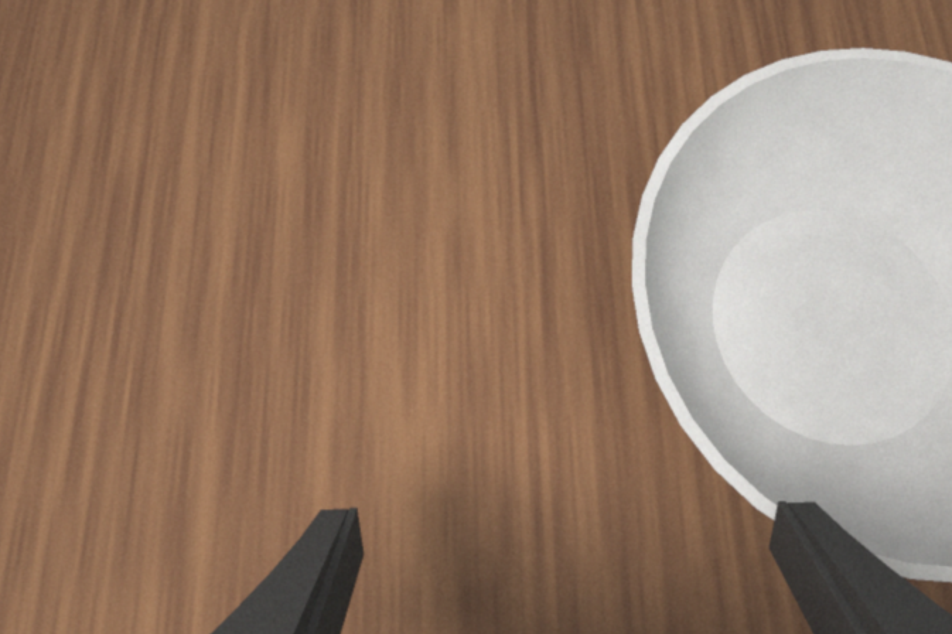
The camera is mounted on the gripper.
- How much does the wrist need to advance for the fingertips to be even with the bowl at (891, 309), in inches?
= 2.6
- How far from the tips of my gripper is the surface at (593, 262), in inches?
= 3.3
- Looking at this frame, should the TCP go left to align with the bowl? Yes or no?
= No
